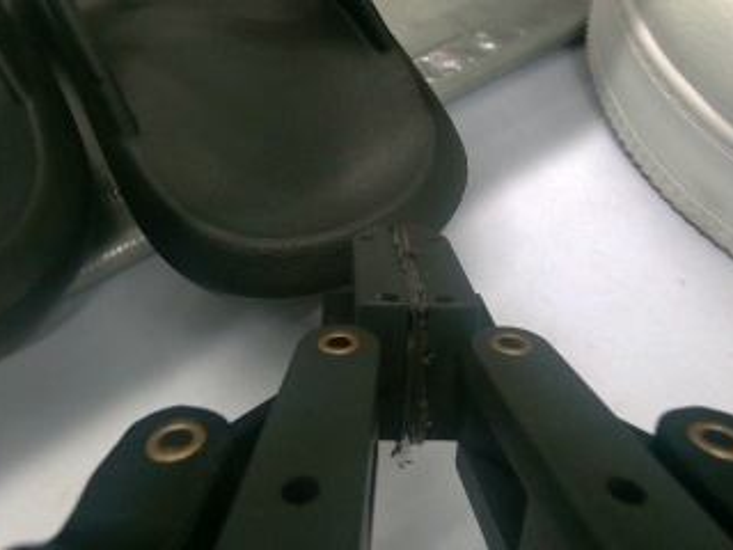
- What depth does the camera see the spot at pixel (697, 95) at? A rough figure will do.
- 0.14 m.
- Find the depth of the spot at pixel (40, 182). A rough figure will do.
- 0.12 m.
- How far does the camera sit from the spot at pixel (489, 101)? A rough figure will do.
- 0.19 m.
